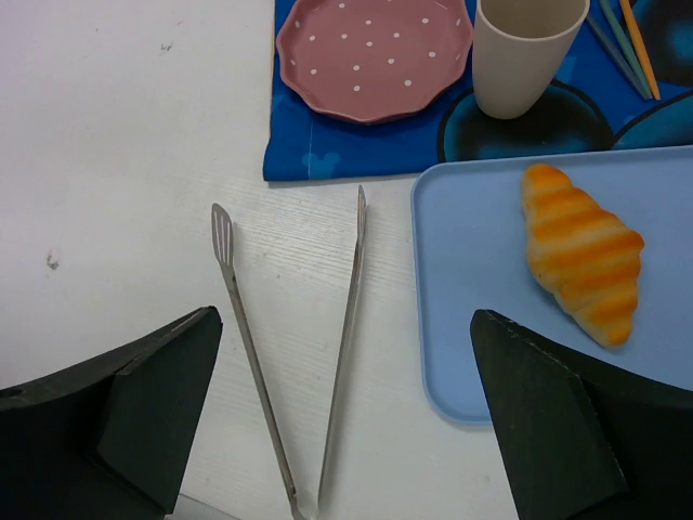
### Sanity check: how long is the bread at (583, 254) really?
4.5 inches

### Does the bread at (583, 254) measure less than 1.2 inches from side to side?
no

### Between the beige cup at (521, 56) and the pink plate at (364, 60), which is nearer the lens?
the beige cup

